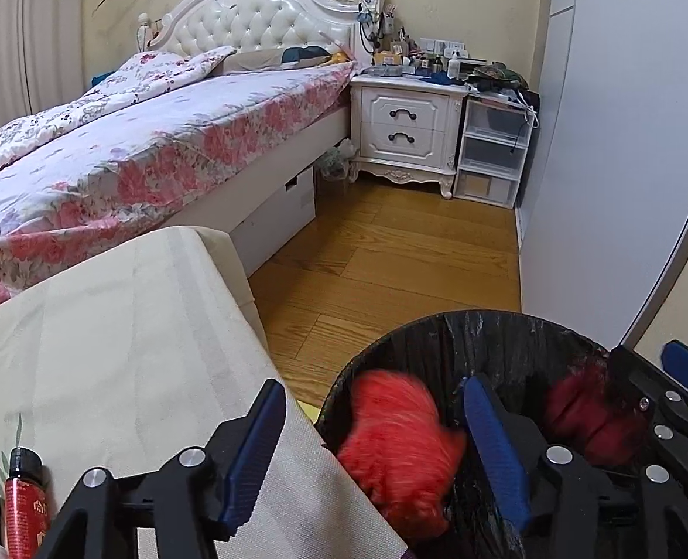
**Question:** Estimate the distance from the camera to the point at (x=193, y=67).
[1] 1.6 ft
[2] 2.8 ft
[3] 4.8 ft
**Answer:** [3] 4.8 ft

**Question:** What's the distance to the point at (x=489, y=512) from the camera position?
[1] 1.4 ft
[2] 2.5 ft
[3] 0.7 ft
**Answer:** [3] 0.7 ft

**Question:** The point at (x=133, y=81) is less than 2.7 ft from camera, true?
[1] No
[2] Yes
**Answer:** [1] No

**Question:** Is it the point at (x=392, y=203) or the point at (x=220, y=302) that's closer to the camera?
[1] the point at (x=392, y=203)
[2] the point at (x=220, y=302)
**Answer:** [2] the point at (x=220, y=302)

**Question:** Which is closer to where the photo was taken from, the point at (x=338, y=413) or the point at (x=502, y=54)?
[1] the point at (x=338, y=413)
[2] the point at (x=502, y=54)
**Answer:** [1] the point at (x=338, y=413)

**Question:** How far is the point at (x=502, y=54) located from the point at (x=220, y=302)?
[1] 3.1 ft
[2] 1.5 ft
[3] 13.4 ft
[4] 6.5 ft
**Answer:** [4] 6.5 ft

